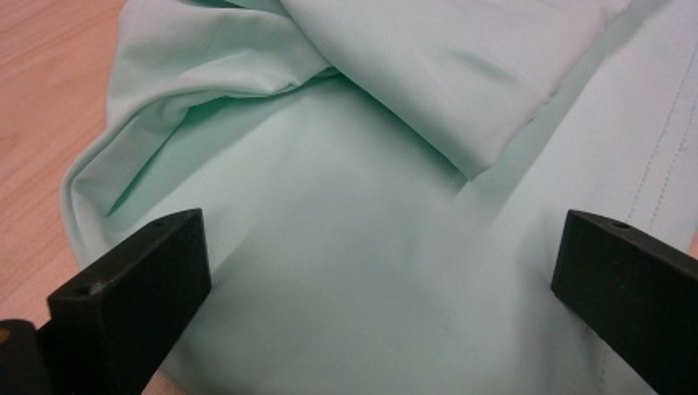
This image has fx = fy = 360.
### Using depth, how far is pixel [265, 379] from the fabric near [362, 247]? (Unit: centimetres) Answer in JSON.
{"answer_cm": 3.7}

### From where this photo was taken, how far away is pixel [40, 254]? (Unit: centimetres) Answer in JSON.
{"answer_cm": 10.0}

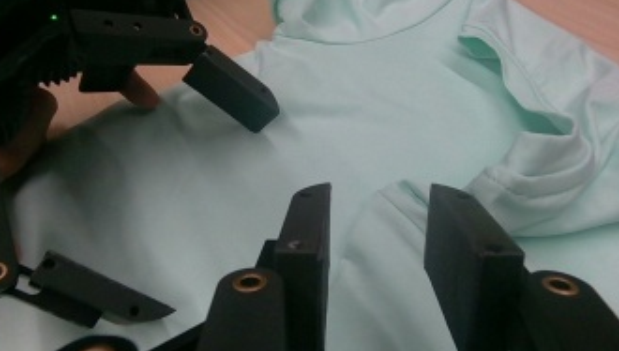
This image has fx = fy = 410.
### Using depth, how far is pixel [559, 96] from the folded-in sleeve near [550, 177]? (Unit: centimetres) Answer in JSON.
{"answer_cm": 8.7}

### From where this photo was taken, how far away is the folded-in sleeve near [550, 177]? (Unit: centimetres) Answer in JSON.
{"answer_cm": 12.0}

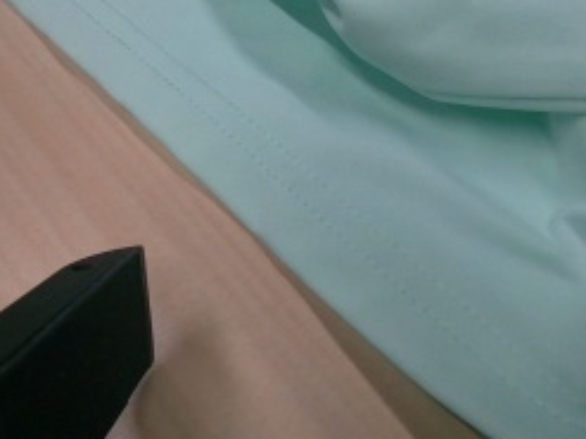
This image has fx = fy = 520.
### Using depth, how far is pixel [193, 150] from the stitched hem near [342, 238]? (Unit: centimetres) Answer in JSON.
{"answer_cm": 4.2}

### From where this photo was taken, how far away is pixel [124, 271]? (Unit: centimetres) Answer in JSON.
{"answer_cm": 8.0}

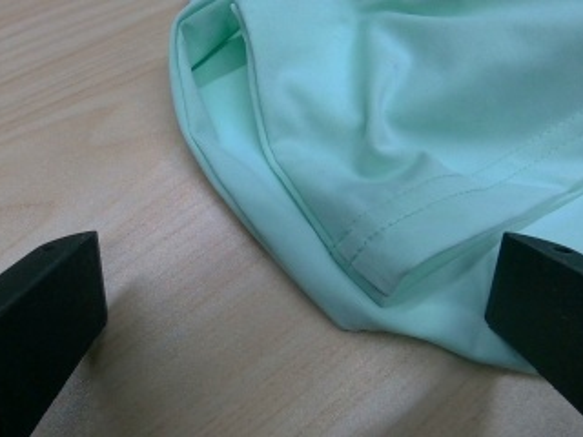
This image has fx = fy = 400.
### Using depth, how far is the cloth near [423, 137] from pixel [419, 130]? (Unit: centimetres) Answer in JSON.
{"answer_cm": 0.2}

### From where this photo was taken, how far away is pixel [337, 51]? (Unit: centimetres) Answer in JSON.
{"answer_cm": 11.2}

